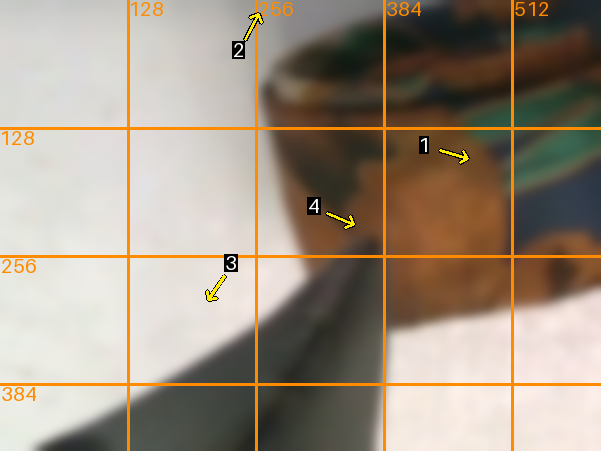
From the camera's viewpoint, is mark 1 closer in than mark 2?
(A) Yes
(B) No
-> A
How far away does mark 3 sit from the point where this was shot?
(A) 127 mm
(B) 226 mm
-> B
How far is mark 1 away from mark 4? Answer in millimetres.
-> 23 mm.
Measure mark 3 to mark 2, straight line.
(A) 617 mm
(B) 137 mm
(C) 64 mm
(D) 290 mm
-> C
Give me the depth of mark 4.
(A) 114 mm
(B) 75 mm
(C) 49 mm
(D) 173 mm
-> D
